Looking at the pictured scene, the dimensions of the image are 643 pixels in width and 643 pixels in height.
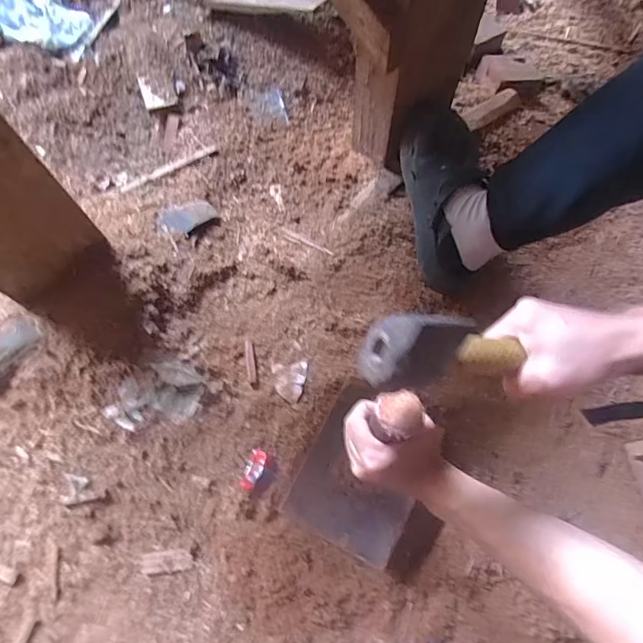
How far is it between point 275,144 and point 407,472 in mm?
615

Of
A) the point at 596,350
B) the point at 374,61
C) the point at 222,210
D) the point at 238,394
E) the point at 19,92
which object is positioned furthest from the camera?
the point at 19,92

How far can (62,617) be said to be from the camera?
547mm

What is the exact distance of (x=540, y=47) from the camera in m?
0.859

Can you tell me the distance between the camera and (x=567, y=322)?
331 mm

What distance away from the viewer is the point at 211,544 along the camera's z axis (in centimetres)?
55.6

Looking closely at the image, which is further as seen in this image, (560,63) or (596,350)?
(560,63)

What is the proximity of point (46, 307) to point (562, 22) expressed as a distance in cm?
105.3

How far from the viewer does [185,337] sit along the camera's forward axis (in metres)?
0.632

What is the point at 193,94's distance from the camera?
79.6 cm

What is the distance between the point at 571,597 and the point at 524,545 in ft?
0.139

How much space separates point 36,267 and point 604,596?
648mm

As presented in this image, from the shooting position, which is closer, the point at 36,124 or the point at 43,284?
the point at 43,284

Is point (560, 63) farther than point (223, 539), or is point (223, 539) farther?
point (560, 63)

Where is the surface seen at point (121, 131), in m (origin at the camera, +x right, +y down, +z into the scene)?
(-0.360, -0.343, 0.804)

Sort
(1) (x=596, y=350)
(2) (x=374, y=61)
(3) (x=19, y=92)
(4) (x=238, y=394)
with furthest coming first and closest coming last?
(3) (x=19, y=92) > (4) (x=238, y=394) > (2) (x=374, y=61) > (1) (x=596, y=350)

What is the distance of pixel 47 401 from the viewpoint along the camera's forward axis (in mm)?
601

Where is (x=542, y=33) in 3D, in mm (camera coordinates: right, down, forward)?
(430, -561, 870)

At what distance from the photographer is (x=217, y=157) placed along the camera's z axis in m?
0.735

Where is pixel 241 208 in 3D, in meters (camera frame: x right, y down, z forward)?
(-0.128, -0.182, 0.719)

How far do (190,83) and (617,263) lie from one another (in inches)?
30.35

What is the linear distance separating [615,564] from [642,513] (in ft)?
1.135

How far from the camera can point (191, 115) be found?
30.62 inches
